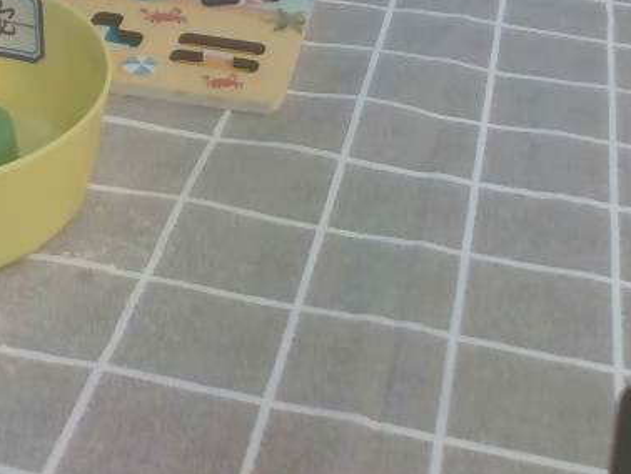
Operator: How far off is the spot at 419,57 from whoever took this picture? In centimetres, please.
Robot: 43.8
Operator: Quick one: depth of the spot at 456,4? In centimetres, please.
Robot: 47.6
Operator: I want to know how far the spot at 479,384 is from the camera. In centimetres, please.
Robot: 29.7
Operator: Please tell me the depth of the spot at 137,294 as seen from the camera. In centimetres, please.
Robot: 32.1
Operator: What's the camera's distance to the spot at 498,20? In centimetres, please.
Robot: 46.7
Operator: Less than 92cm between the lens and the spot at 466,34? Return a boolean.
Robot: True
